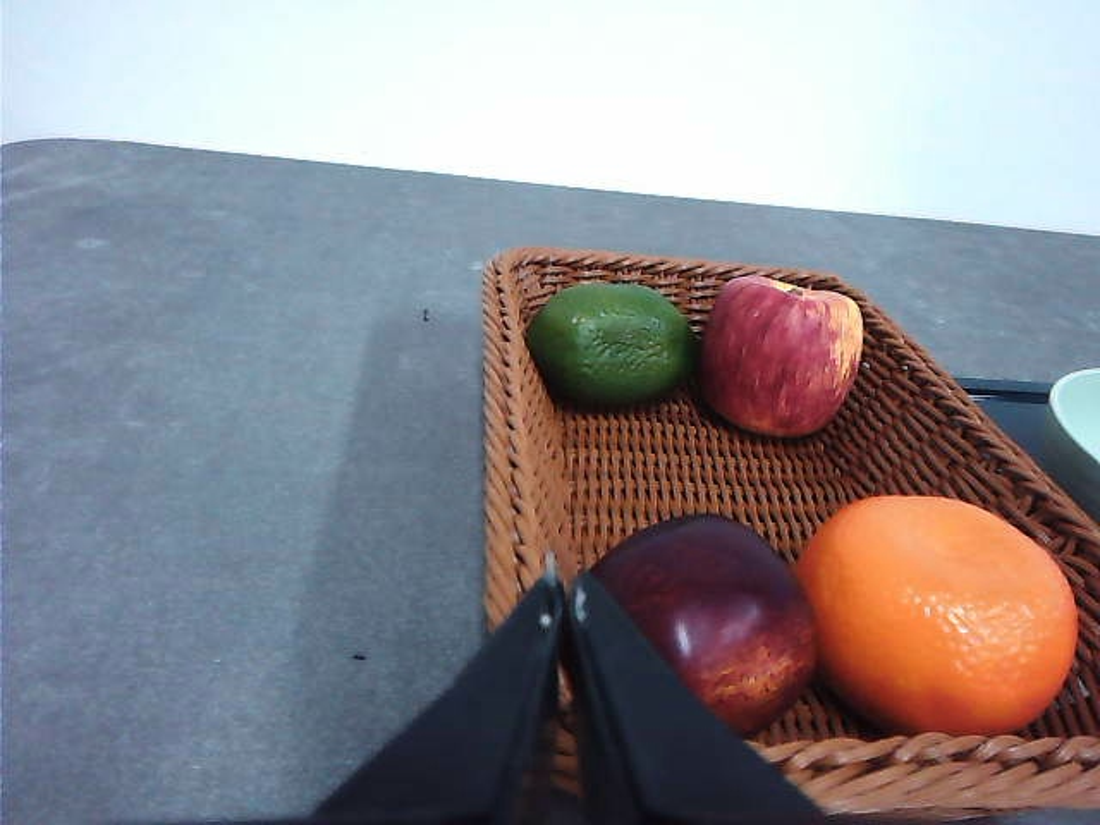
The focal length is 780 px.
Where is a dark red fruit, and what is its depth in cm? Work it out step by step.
Position in the image: (719, 616)
Endpoints: (653, 526), (797, 695)
Span in pixels = √((797 − 653)² + (695 − 526)²) = 222 px
Physical span ≈ 5.7 cm
Distance = focal length × physical span / span in pixels = 780 × 5.7 / 222 = 20.0 cm
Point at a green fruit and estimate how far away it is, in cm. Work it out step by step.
Position in the image: (611, 341)
Endpoints: (611, 284), (611, 406)
Span in pixels = 406 − 284 = 122 px
Physical span ≈ 5.7 cm
Distance = focal length × physical span / span in pixels = 780 × 5.7 / 122 = 36.4 cm
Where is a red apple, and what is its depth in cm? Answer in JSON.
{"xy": [781, 354], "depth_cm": 33.6}
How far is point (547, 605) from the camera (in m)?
0.113
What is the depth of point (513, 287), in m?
0.364
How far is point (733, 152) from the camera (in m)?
0.714
